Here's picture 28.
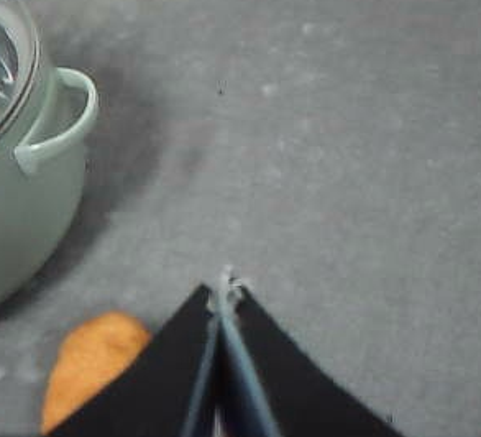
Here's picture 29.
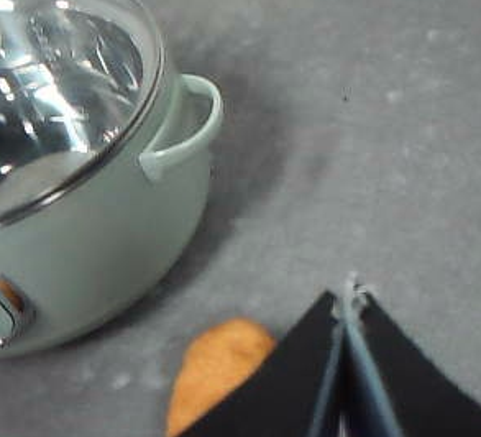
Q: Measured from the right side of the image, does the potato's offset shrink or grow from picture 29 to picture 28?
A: grow
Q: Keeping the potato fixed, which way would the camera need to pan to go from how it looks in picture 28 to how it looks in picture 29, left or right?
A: left
